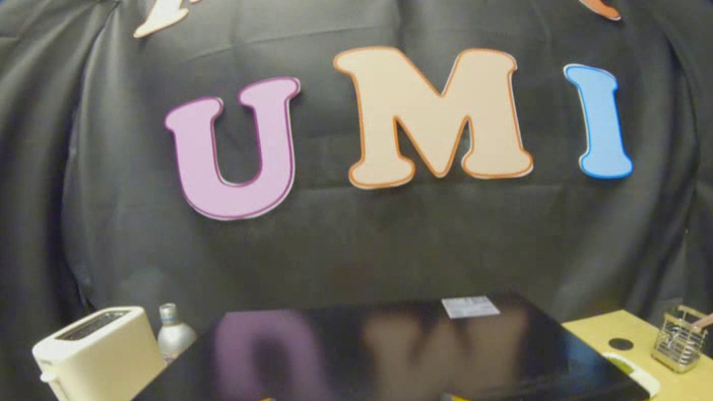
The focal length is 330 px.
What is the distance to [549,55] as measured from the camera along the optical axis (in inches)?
23.49

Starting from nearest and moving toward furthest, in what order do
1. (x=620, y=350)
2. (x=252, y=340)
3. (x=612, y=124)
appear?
(x=252, y=340), (x=620, y=350), (x=612, y=124)

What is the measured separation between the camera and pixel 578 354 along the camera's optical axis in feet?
0.537

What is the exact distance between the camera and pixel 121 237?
626 mm

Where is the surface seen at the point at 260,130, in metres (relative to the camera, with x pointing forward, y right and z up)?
(0.622, -0.184, 0.163)

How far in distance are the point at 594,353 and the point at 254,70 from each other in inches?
28.81

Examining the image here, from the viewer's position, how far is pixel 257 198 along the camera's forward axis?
0.628m

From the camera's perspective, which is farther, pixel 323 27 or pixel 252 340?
pixel 323 27

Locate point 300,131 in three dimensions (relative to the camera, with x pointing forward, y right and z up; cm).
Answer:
(61.8, -10.5, 15.4)

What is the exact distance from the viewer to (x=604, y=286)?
58.6cm

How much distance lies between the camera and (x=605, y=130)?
589 mm

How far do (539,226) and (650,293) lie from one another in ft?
1.423

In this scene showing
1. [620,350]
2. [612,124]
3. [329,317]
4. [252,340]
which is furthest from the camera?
[612,124]

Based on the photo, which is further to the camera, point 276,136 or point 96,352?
point 276,136

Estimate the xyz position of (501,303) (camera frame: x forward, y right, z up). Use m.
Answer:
(0.284, 0.140, -0.107)

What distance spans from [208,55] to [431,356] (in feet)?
2.520

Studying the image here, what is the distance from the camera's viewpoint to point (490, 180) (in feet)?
1.974

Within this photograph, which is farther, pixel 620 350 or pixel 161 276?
pixel 161 276

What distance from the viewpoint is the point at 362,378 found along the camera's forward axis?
0.569 ft

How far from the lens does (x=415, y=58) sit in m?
0.605

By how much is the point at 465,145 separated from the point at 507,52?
11.16 inches

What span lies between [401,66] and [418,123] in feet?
0.462

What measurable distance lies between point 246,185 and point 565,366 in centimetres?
61.0
